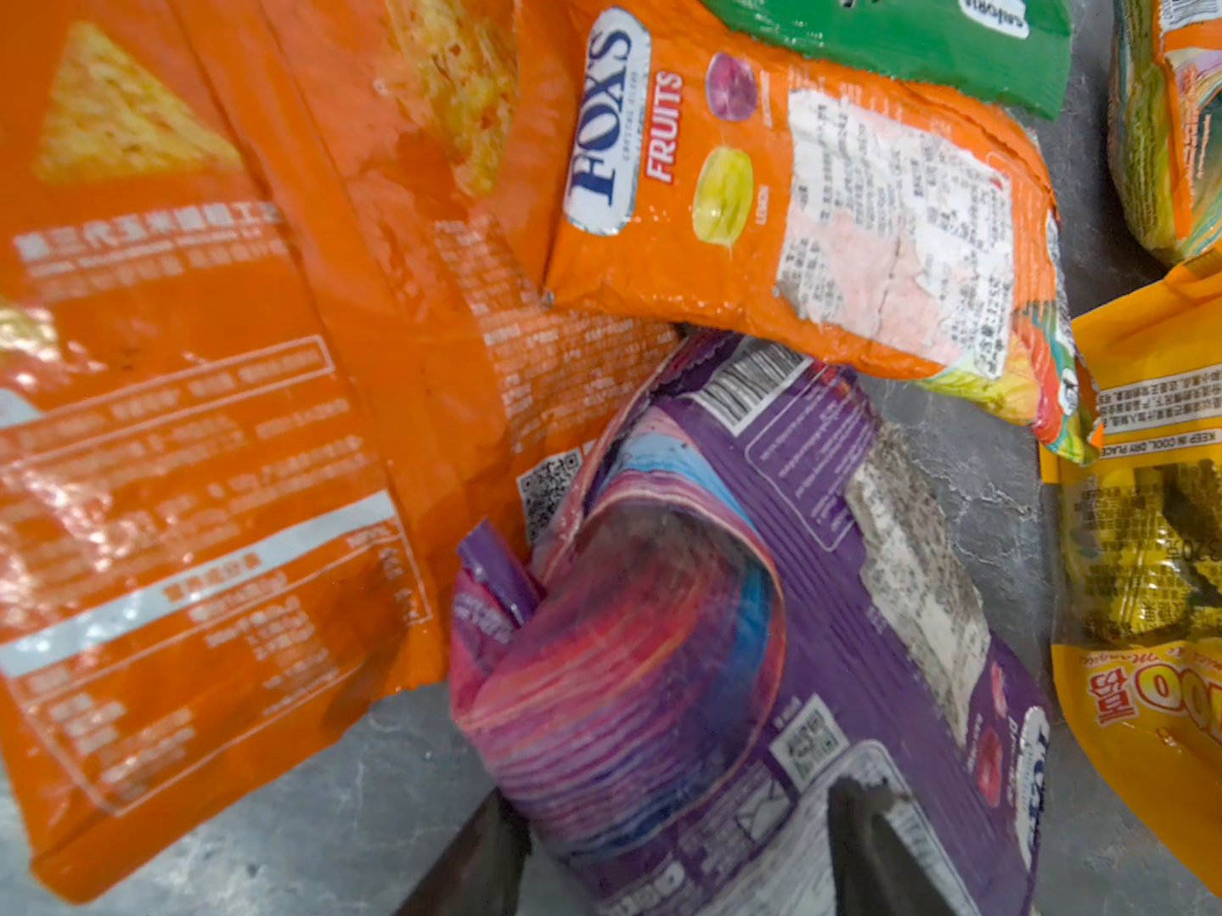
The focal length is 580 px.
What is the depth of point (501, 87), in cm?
10.3
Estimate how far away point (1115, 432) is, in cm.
17.3
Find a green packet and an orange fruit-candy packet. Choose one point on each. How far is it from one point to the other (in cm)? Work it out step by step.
Green packet: at (988, 47), depth ≈ 13.6 cm
Orange fruit-candy packet: at (819, 206), depth ≈ 11.7 cm
Difference across the image ≈ 6.3 cm
Depth difference = 13.6 - 11.7 = 1.9 cm
Straight-line distance = √(difference across the image² + depth difference²) = √(6.3² + 1.9²) = 6.6 cm
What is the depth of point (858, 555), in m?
0.106
